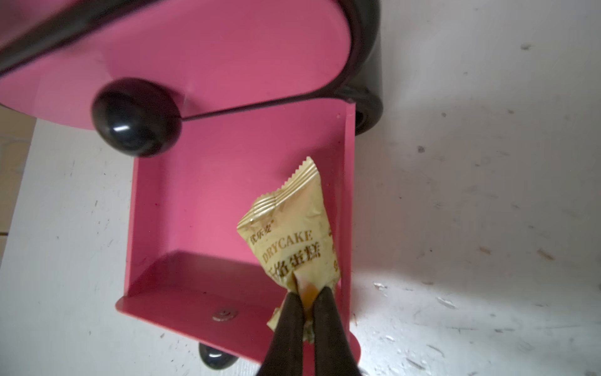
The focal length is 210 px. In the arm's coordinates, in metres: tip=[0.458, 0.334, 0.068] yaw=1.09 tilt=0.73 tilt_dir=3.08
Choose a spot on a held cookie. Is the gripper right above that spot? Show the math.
Held cookie: pixel (293, 235)
Spot straight below the gripper: (306, 304)
Offset right in the picture ≈ -0.002 m
Offset up in the picture ≈ 0.029 m
Picture right, in the arm's axes = (cos(yaw), sin(yaw)) = (cos(1.09), sin(1.09)) = (0.462, 0.887)
Picture up, in the arm's axes = (-sin(yaw), cos(yaw)) = (-0.887, 0.462)
Move = offset right × picture right + offset up × picture up = -0.002 × (0.462, 0.887) + 0.029 × (-0.887, 0.462) = (-0.027, 0.012) m
New position = tip + move = (0.458, 0.334) + (-0.027, 0.012) = (0.431, 0.346) m
Distance to move = √((-0.027)² + 0.012²) = 0.030 m
Lined up (within 0.02 m)? 0.030 ≥ 0.02, so no
